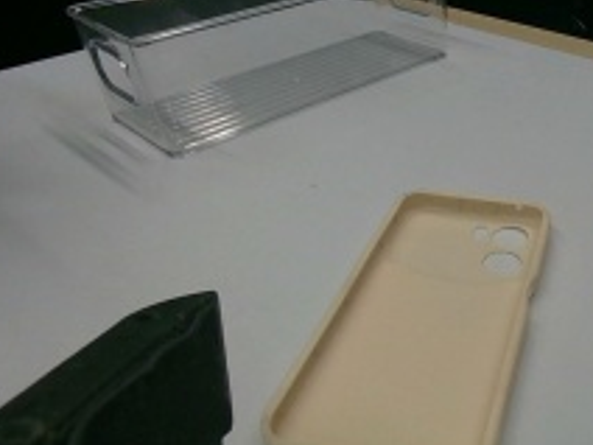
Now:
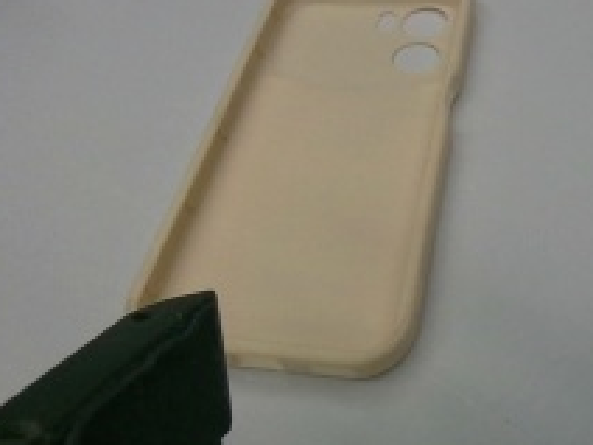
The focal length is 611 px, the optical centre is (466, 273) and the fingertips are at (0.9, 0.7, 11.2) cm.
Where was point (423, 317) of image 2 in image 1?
out of view
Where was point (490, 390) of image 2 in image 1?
out of view
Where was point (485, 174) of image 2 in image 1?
[555, 355]
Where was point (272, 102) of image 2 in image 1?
[387, 281]
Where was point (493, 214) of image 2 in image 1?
[561, 386]
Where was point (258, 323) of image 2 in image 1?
[363, 444]
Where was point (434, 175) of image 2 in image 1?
[515, 350]
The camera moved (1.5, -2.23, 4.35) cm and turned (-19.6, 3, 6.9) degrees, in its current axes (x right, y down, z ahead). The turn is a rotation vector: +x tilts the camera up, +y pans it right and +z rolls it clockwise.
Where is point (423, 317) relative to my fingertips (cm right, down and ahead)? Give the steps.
In image 1: out of view, so can't triangulate
Depth by eye ≈ 17.0 cm
Right of the camera = (x - centre x) * depth / focal length = (423 - 466) * 17.0 / 611 = -1.2 cm
Down from the camera = (y - centre y) * depth / focal length = (317 - 273) * 17.0 / 611 = 1.2 cm
From the fingertips = (right, down, depth) - fingertips = (-1.2, 1.2, 17.0) - (0.9, 0.7, 11.2) = (-2.1, 0.5, 5.8) cm
Would closing now pinch that exact spot? no
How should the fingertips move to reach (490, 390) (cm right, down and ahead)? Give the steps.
In image 1: out of view, so can't triangulate
Depth by eye ≈ 15.8 cm
Right of the camera = (x - centre x) * depth / focal length = (490 - 466) * 15.8 / 611 = 0.6 cm
Down from the camera = (y - centre y) * depth / focal length = (390 - 273) * 15.8 / 611 = 3.0 cm
From the fingertips = (right, down, depth) - fingertips = (0.6, 3.0, 15.8) - (0.9, 0.7, 11.2) = (-0.3, 2.3, 4.6) cm
Would closing now pinch that exact spot? no
